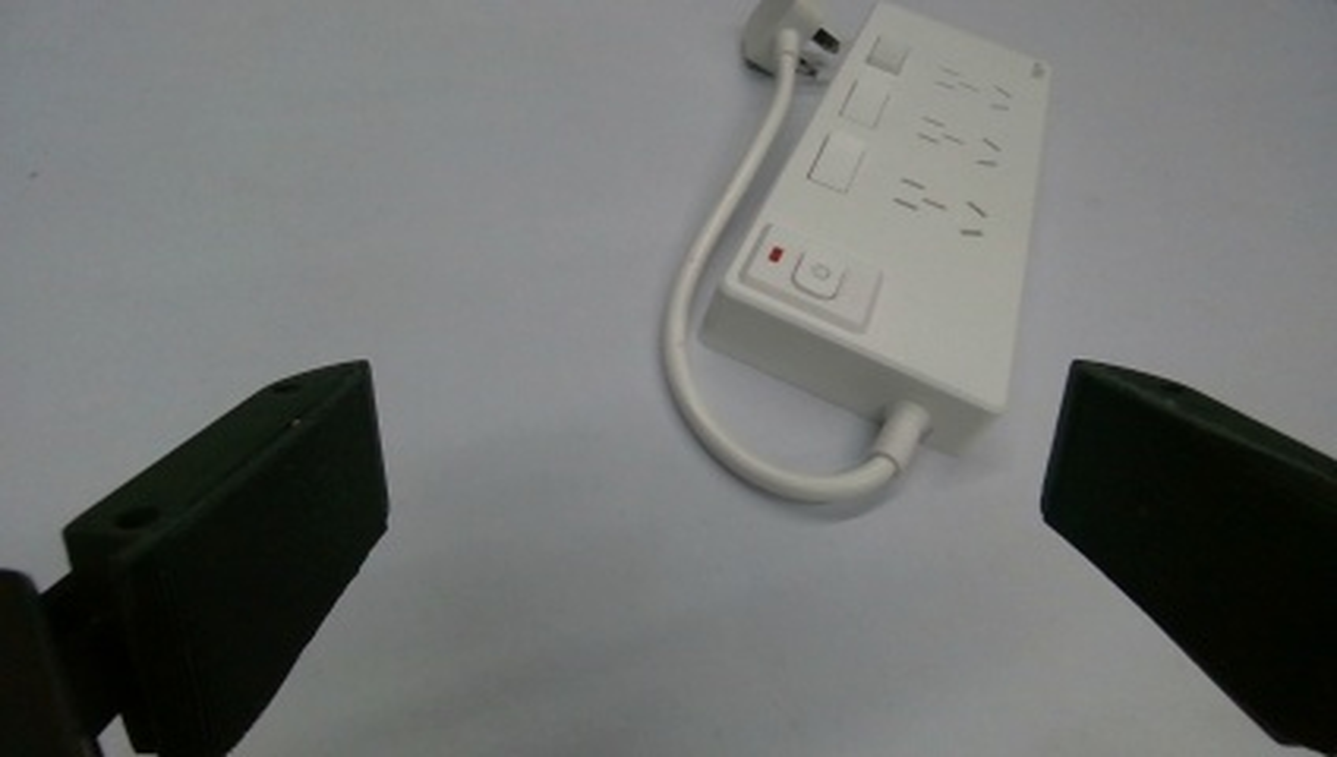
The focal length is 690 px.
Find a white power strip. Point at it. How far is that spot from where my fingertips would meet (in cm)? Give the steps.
Where the fingertips would meet: at (727, 424), depth ≈ 11.4 cm
White power strip: at (865, 304), depth ≈ 19.7 cm
Forward = object depth − fingertip depth = 19.7 − 11.4 = 8.3 cm
Right of the fingertips ≈ 4.7 cm
Down from the fingertips ≈ -2.9 cm
Total distance = √(forward² + right² + down²) = √(8.3² + 4.7² + (-2.9)²) = 10.0 cm
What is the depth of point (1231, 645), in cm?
7.0
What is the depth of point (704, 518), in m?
0.18
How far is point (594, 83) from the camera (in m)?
0.28
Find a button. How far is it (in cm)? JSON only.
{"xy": [843, 149], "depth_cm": 24.0}
